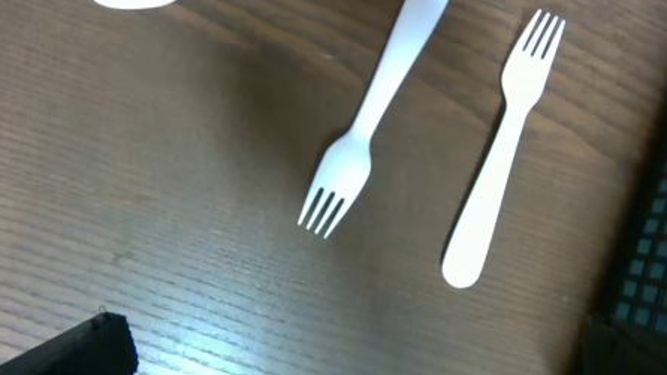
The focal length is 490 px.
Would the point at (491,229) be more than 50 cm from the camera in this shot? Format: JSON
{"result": false}
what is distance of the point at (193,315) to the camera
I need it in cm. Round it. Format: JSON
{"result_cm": 25}
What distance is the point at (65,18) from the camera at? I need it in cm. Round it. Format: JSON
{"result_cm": 25}
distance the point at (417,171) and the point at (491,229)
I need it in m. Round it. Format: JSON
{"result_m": 0.05}
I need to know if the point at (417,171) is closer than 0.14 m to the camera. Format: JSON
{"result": false}
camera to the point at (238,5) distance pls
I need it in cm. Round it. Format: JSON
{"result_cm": 26}
